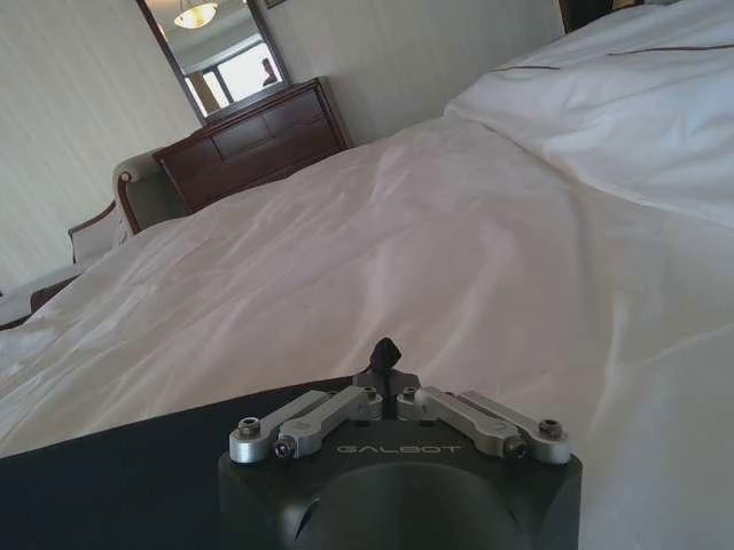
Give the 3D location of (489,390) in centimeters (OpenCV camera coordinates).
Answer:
(7.2, 6.3, 25.6)

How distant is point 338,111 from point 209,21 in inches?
39.08

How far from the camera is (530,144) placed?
25.39 inches

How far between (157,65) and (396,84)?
161.6 cm

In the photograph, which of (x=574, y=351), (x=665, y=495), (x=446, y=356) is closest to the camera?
(x=665, y=495)

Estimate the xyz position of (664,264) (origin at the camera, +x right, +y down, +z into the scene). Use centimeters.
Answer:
(20.8, -1.1, 30.6)

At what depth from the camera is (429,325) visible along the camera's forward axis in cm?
34.3

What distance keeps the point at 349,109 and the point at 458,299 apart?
9.867 feet

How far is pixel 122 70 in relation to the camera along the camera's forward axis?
301.9 centimetres

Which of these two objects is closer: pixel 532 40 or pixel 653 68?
pixel 653 68

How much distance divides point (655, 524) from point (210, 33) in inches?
133.50

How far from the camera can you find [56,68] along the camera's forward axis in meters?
3.025

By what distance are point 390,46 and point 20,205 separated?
3033 millimetres

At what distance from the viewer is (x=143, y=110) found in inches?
123.20

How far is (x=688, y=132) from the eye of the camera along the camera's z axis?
0.359 metres

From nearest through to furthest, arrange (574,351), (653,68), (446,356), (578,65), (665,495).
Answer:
(665,495)
(574,351)
(446,356)
(653,68)
(578,65)

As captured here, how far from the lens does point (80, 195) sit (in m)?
3.400

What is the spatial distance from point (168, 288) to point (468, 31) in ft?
9.500

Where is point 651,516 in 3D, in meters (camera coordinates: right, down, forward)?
(0.106, 0.087, 0.163)

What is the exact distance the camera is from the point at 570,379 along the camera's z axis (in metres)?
0.239

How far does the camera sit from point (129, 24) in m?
2.903

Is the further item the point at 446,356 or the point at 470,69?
the point at 470,69

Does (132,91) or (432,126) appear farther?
(132,91)
